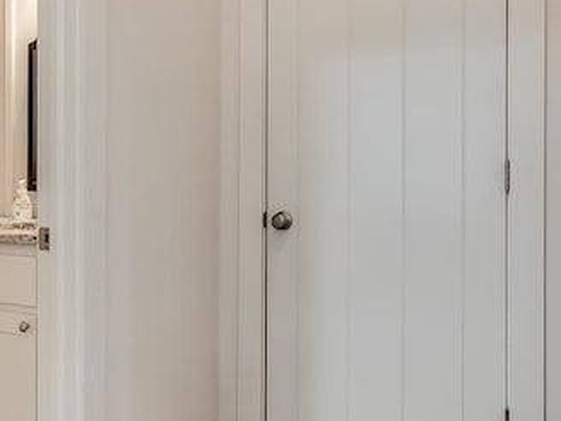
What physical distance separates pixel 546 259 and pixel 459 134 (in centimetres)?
43

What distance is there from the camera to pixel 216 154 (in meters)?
1.97

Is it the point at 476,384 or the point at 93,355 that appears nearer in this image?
the point at 93,355

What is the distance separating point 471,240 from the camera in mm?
1743

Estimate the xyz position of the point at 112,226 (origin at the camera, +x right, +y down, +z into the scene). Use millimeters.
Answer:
(-438, 41, 1380)

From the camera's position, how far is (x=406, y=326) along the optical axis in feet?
5.97

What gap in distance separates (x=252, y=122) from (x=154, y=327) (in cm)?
80

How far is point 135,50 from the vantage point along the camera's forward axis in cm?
148

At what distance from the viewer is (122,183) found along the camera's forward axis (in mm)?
1423

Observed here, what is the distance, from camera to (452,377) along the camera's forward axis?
1.77 metres

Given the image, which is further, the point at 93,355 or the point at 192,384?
the point at 192,384

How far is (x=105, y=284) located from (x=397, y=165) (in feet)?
3.25

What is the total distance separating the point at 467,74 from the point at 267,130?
0.66 meters

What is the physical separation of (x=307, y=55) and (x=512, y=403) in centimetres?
125

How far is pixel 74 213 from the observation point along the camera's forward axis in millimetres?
1239

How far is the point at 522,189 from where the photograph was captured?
1672 millimetres

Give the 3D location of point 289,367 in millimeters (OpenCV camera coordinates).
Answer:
(25, 548, 1960)

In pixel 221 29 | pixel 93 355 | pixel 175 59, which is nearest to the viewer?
pixel 93 355

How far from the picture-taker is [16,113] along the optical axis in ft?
7.57

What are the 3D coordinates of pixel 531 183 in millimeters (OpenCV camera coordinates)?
(706, -78, 1665)

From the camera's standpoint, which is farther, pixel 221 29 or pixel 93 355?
pixel 221 29

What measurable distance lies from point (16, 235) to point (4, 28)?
1.30 meters

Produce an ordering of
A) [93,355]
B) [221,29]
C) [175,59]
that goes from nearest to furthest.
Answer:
[93,355], [175,59], [221,29]
